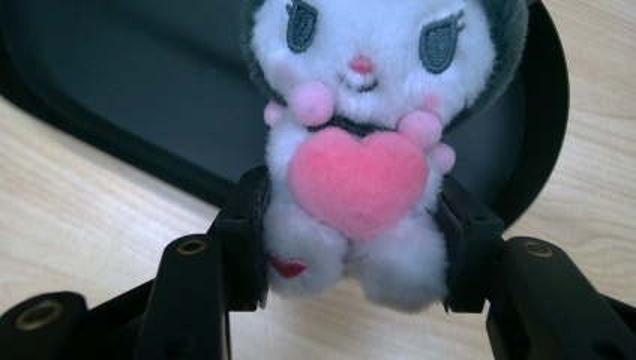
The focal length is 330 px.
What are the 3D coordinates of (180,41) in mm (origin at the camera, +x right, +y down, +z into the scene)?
(-72, -73, 172)

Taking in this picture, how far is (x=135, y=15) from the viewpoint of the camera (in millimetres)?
172

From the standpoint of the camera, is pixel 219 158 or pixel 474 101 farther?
pixel 219 158

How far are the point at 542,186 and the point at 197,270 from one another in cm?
14.3

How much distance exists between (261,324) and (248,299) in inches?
4.35

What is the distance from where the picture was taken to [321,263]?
0.065 metres

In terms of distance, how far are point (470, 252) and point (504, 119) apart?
0.420 feet

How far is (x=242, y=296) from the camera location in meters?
0.073

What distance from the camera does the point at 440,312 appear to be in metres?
0.169

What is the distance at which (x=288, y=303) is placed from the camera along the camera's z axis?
171mm

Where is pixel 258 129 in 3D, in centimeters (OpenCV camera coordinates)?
(-3.1, -2.6, 17.1)

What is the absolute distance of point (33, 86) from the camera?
173 mm

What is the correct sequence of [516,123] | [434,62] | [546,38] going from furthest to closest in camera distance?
[516,123] > [546,38] > [434,62]

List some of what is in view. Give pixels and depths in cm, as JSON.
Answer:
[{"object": "small white plush toy", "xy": [360, 141], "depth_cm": 6.4}]

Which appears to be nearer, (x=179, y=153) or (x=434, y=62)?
(x=434, y=62)

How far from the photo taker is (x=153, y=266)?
0.173 metres

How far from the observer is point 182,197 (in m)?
0.174

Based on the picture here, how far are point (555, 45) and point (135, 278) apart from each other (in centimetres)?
23.2
